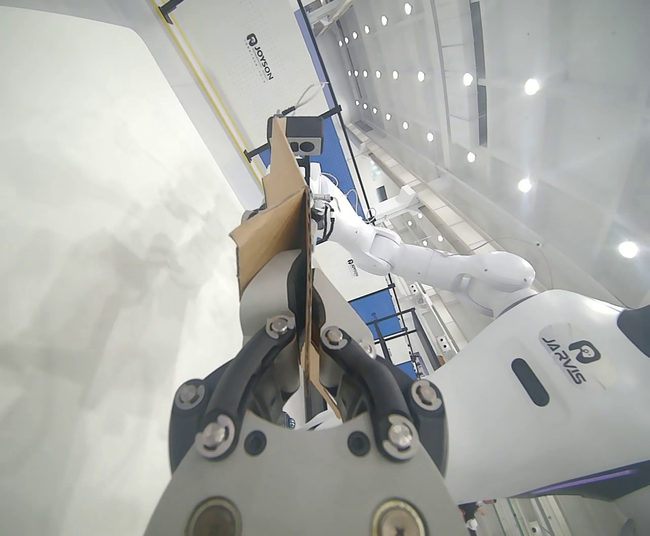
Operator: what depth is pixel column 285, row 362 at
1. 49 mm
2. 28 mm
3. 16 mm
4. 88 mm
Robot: 4
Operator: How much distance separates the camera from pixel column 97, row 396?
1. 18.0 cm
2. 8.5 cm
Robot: 1
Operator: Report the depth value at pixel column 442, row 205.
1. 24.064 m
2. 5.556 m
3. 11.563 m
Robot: 2
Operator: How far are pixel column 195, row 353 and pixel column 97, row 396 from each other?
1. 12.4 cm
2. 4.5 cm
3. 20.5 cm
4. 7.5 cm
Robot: 1
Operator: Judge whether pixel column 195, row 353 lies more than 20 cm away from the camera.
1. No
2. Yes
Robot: 2
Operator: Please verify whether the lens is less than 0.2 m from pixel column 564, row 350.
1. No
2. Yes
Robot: 1
